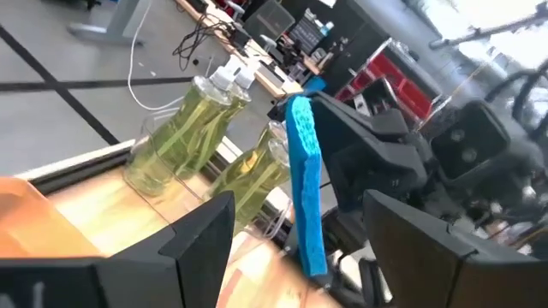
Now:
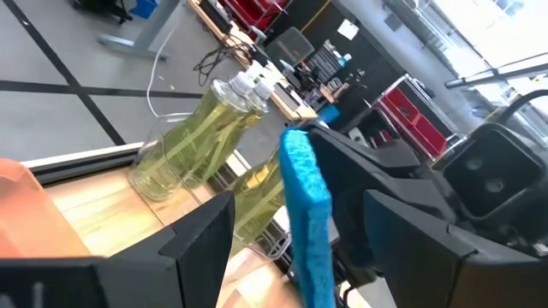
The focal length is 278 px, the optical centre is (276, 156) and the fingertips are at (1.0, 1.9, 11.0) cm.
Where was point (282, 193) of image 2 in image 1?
[273, 176]
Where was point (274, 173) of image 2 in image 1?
[262, 159]
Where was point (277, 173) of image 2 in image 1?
[265, 158]
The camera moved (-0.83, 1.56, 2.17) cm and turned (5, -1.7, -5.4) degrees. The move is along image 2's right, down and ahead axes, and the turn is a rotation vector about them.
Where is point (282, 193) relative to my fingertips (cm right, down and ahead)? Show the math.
Match in image 1: (273, 176)
Lens distortion: small
With the camera's turn undone = (273, 176) rotated by (-5, 1.7, 5.4) degrees = (278, 201)
Disparity in y = 201 − 193 = 8 px, too small to triangulate
Depth by eye ≈ 36.8 cm
Right of the camera = (x − centre x) × depth ÷ focal length = (282 − 276) × 36.8 ÷ 278 = 0.8 cm
Down from the camera = (y − centre y) × depth ÷ focal length = (193 − 156) × 36.8 ÷ 278 = 4.9 cm
From the fingertips = (right, down, depth) − fingertips = (0.8, 4.9, 36.8) − (1.0, 1.9, 11.0) = (-0.2, 3.0, 25.8) cm
Between the fingers? no
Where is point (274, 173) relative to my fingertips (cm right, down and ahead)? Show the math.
Match in image 1: (262, 159)
Lens distortion: small
With the camera's turn undone = (262, 159) rotated by (-5, 1.7, 5.4) degrees = (269, 182)
Disparity in y = 182 − 173 = 9 px, too small to triangulate
Depth by eye ≈ 36.4 cm
Right of the camera = (x − centre x) × depth ÷ focal length = (274 − 276) × 36.4 ÷ 278 = -0.3 cm
Down from the camera = (y − centre y) × depth ÷ focal length = (173 − 156) × 36.4 ÷ 278 = 2.2 cm
From the fingertips = (right, down, depth) − fingertips = (-0.3, 2.2, 36.4) − (1.0, 1.9, 11.0) = (-1.3, 0.3, 25.4) cm
Between the fingers? no
